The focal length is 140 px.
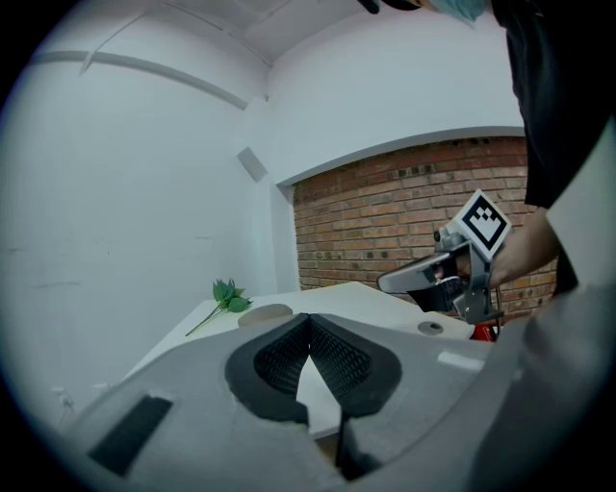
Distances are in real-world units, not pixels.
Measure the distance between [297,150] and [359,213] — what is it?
53.6cm

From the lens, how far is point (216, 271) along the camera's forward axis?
0.72 m

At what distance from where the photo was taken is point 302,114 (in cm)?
76.3

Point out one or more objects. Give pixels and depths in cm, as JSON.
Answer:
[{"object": "case", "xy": [265, 313], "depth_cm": 38.6}]

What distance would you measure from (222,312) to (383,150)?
3.332 ft

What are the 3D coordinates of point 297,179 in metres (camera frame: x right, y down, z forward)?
(-0.067, -0.423, 0.891)

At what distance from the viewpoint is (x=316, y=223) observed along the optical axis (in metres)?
0.93

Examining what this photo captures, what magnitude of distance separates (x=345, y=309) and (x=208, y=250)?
727 millimetres

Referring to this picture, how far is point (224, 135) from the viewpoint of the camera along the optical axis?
0.75 m

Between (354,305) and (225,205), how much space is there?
33.65 inches

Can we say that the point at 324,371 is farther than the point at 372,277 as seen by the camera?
No

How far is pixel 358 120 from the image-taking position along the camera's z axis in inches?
22.93

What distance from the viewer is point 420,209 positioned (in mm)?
588

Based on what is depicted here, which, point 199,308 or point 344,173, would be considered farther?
point 344,173

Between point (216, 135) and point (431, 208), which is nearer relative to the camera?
point (431, 208)

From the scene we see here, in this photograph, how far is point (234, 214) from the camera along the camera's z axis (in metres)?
0.83

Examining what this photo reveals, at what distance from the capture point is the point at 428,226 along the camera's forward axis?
1.864 ft

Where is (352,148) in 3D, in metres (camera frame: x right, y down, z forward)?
(0.218, -0.472, 0.621)
